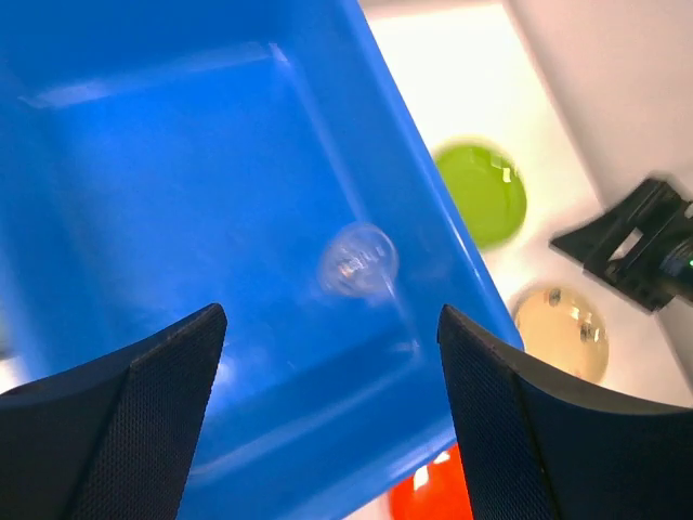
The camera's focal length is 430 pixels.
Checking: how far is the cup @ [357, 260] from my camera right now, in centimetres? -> 44.6 cm.
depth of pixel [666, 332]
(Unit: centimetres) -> 62.1 cm.
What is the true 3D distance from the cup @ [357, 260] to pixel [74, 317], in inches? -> 10.4 in.
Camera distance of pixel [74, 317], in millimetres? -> 359 mm.
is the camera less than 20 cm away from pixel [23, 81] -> No.
